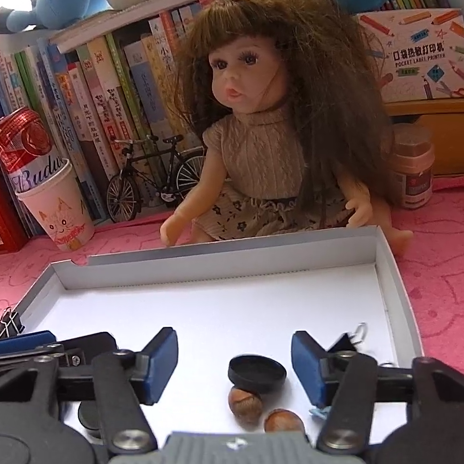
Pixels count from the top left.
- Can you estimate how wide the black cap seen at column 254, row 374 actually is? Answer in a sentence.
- The physical width of the black cap seen at column 254, row 374 comes out to 3.2 centimetres.
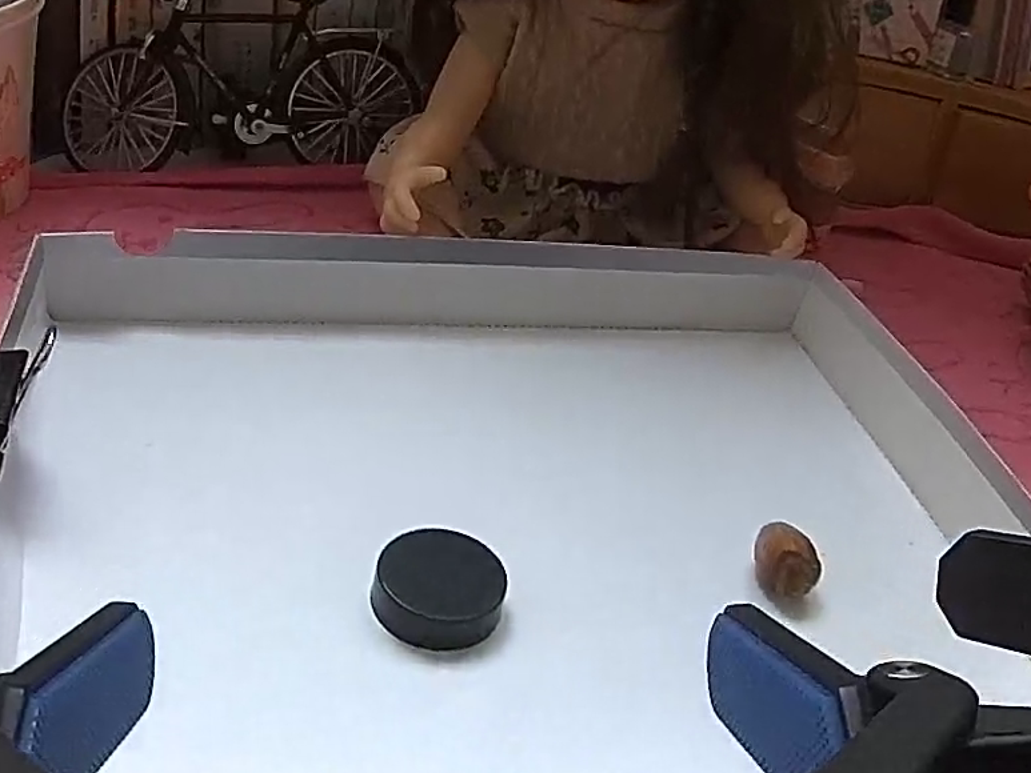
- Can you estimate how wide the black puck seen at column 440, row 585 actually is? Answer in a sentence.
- The physical width of the black puck seen at column 440, row 585 comes out to 3.3 centimetres.
